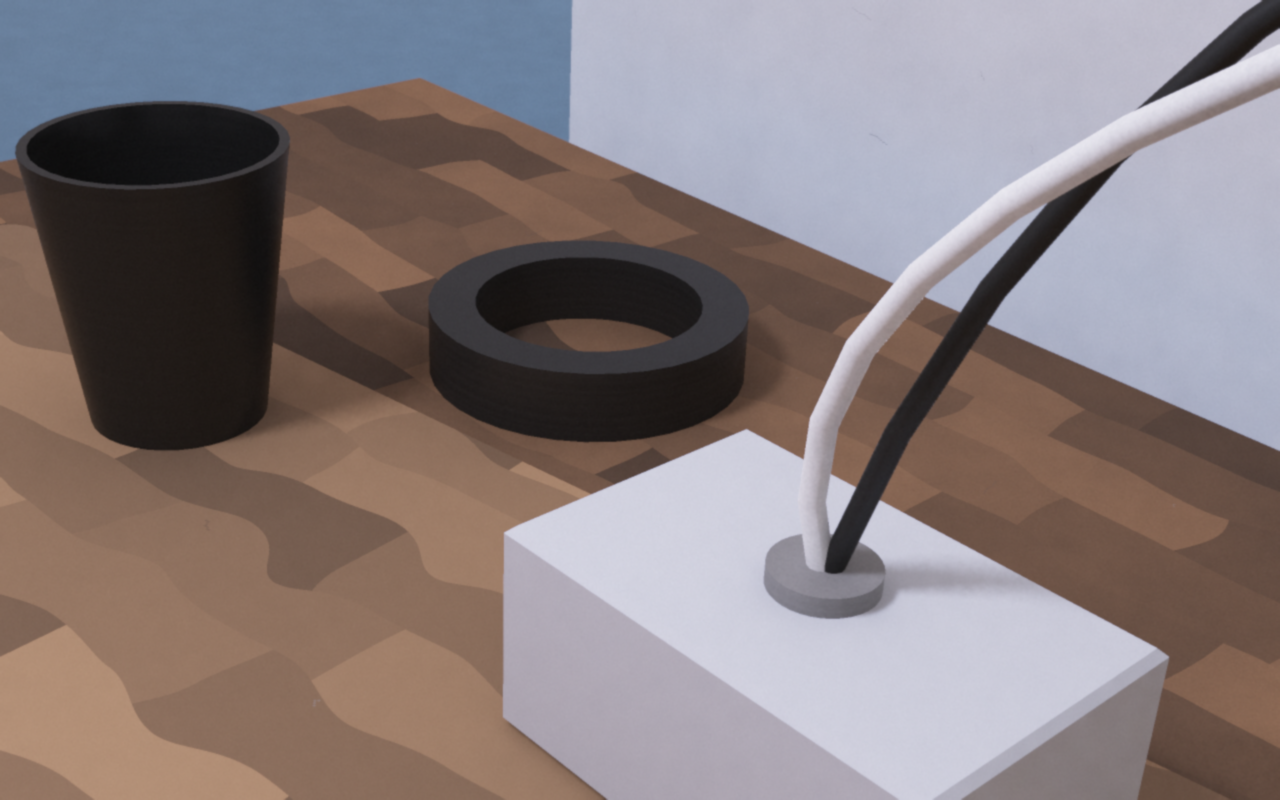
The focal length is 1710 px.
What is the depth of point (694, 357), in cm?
53.7
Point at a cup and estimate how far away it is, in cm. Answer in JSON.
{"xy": [163, 262], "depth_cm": 47.9}
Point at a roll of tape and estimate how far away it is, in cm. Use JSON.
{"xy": [583, 380], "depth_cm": 52.5}
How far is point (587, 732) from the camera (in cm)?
38.0
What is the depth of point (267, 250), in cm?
50.3
